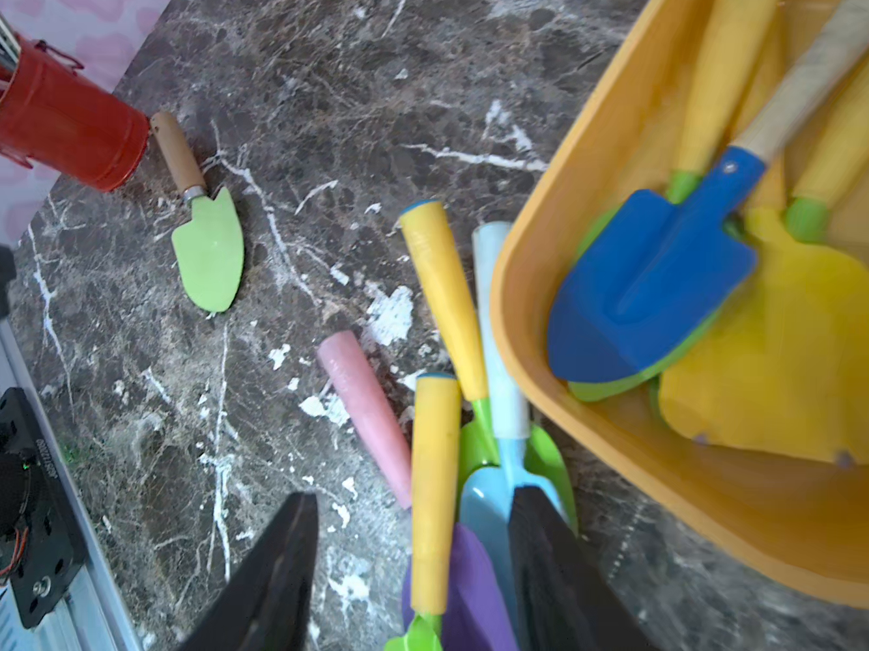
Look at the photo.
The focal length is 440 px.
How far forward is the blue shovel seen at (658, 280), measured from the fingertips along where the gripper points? 11.5 cm.
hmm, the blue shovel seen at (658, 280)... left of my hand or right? Right.
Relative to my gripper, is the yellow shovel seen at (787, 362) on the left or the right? Right.
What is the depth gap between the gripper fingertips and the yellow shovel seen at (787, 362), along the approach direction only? 7.6 cm.
